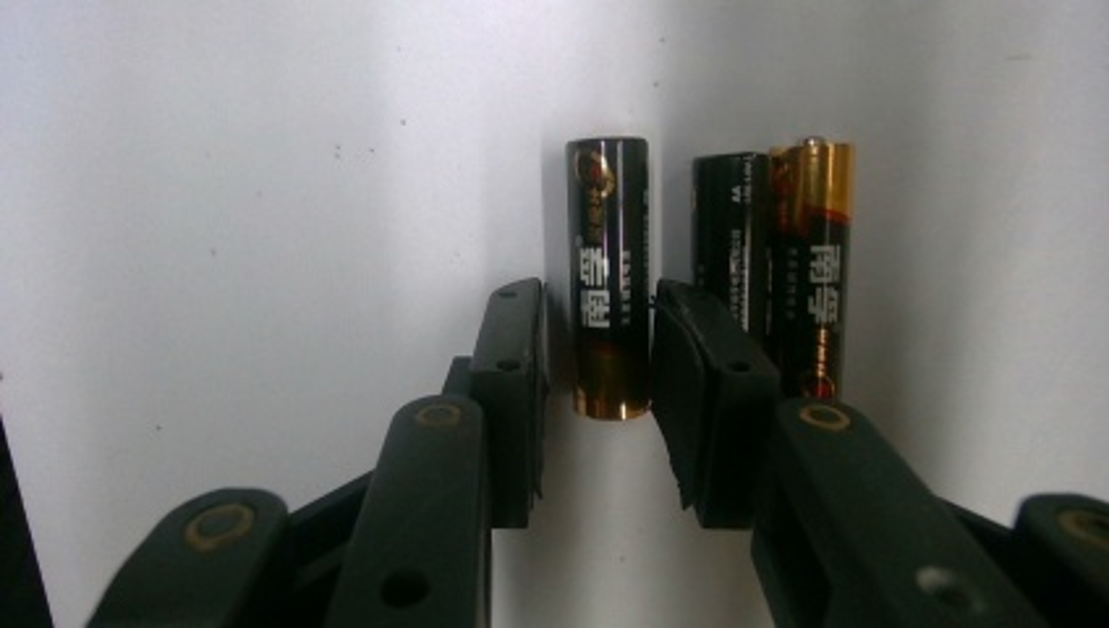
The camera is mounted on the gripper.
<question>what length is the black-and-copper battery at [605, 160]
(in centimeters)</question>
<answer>Estimated 4.2 centimeters.</answer>
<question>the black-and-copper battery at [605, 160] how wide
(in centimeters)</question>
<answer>roughly 1.2 centimeters</answer>
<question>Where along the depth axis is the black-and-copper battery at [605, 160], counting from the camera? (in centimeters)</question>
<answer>It's roughly 8.2 centimeters from the lens.</answer>
